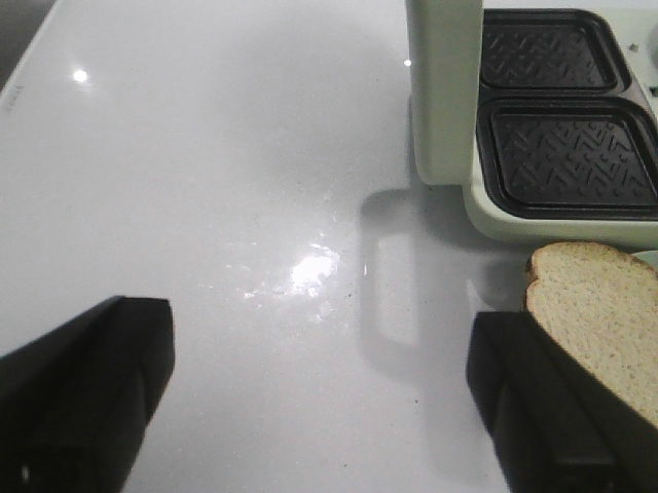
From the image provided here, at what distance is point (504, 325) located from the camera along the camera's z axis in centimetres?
10.2

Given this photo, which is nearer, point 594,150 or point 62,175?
point 594,150

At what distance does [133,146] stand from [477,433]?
1.218ft

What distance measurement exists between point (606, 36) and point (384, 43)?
0.21 metres

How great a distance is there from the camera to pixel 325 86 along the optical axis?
511 millimetres

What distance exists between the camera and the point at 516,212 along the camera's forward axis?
344 millimetres

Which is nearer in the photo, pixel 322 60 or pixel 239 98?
pixel 239 98

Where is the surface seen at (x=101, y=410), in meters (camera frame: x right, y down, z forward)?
(-0.033, 0.027, 0.074)

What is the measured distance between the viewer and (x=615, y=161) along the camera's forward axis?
14.63 inches

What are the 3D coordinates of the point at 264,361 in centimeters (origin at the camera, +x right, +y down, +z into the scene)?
(-4.5, 9.4, 34.5)

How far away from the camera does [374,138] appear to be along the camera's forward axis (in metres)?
0.47

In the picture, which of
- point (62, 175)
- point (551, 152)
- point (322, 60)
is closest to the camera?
point (551, 152)

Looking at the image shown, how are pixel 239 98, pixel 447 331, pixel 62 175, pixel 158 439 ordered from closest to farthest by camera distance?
pixel 158 439 < pixel 447 331 < pixel 62 175 < pixel 239 98

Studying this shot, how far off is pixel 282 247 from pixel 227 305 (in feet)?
0.20

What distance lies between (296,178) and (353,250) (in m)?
0.09

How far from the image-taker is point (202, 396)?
0.33 metres

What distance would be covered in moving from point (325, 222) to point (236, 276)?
0.08 metres

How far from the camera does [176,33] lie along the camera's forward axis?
570 mm

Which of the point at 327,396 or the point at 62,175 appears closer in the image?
the point at 327,396

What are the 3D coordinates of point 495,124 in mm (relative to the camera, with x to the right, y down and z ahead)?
(127, -76, 391)

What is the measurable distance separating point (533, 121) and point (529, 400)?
0.36 meters

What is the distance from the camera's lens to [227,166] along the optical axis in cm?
44.9

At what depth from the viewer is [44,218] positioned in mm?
420
